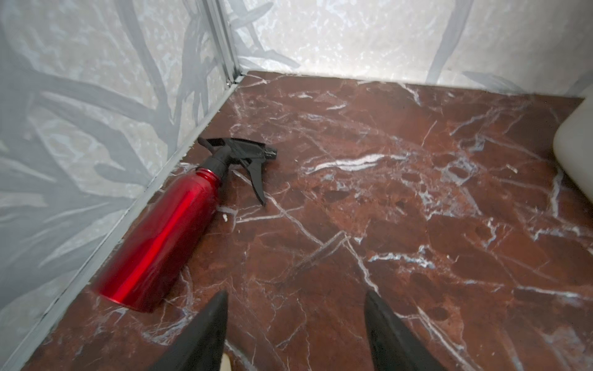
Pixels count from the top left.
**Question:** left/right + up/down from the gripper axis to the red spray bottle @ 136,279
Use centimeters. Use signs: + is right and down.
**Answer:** (-11.6, 4.0)

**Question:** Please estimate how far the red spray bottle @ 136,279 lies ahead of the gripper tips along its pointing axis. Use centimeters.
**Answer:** 4.9

